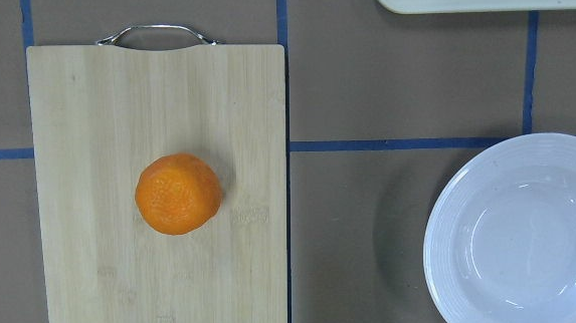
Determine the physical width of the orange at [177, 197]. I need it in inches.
Approximately 2.9 inches
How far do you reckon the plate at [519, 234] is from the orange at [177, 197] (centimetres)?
Approximately 33.9 centimetres
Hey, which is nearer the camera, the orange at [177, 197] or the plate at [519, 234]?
The orange
